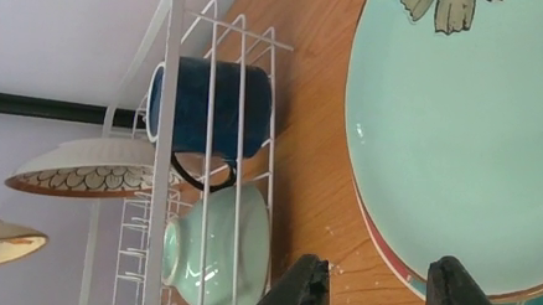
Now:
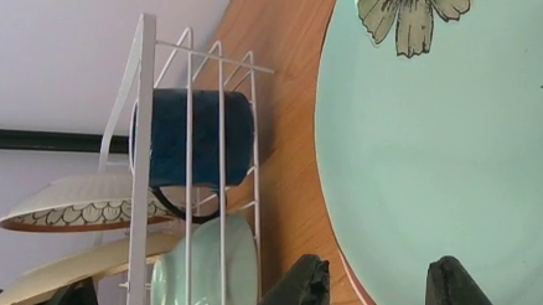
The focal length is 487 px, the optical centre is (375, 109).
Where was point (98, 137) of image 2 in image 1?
[98, 107]
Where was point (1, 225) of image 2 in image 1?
[7, 183]
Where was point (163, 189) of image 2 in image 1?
[178, 155]
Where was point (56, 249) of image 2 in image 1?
[49, 217]
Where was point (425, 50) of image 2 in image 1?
[466, 27]
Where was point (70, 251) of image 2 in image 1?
[62, 219]
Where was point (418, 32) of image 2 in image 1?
[459, 11]
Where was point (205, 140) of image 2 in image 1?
[225, 109]
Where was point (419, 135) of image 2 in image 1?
[453, 108]
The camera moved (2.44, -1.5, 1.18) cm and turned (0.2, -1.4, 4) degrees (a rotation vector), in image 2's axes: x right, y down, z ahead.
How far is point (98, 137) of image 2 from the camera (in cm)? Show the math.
Same point in image 1: (98, 107)
Lens distortion: small
With the camera's turn undone = (98, 107) rotated by (-0.2, 1.4, -4) degrees = (114, 127)
Shift in x = 114 - 98 = 16 px
Pixels from centre = 114 - 375 = -261 px
Depth = (focal length * move right - pixels from centre * move ahead) / shift = (487 * 2.44 - (-261) * 1.18) / 16 = (1188.28 - (-307.98)) / 16 = 1496.26 / 16 = 93.5 cm
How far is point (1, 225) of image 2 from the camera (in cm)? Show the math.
Same point in image 1: (7, 183)
Lens distortion: too large to triangulate
Estimated depth ~ 51.0 cm
